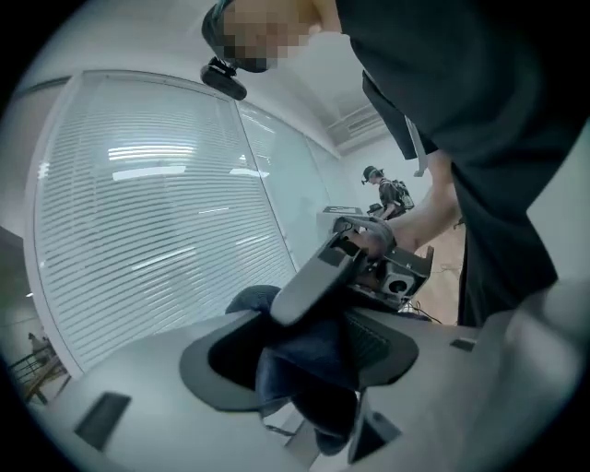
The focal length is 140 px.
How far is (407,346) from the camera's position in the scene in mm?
36

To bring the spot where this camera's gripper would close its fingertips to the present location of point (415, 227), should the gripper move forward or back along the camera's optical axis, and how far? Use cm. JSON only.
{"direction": "forward", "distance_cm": 6.2}

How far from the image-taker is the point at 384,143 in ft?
7.801

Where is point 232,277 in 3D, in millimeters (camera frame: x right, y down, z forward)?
(-281, 178, 563)

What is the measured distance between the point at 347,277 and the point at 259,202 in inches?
30.35

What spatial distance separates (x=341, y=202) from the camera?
79.34 inches

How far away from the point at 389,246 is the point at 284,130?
161.0cm

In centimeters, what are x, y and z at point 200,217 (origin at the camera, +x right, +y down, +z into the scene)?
(-40.6, -8.2, 51.3)

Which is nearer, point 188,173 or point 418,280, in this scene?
point 418,280

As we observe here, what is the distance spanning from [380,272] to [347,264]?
49mm

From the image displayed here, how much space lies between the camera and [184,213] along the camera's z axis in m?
0.463

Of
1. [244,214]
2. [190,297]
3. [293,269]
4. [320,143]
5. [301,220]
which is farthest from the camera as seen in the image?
[320,143]

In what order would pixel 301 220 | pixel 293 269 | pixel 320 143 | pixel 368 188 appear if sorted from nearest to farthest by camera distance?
pixel 293 269 < pixel 301 220 < pixel 320 143 < pixel 368 188

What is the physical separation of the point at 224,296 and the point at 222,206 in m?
0.409

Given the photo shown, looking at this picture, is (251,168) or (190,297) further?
(251,168)

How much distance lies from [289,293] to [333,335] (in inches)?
1.77

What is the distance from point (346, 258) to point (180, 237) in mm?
580

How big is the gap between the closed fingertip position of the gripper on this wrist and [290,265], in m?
0.771

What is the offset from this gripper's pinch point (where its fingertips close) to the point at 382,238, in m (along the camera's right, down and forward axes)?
(0.076, -0.052, 0.015)

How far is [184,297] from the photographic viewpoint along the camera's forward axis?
39.2cm

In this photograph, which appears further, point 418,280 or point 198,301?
point 198,301

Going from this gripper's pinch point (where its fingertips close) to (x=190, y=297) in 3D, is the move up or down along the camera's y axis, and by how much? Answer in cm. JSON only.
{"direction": "down", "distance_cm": 16.7}

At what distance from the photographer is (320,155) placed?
1865 mm

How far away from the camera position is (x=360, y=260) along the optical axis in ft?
0.397

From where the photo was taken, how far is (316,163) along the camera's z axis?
5.415ft

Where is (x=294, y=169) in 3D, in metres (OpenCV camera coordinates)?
(-0.022, -0.617, 1.195)

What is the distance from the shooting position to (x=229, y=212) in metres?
0.626
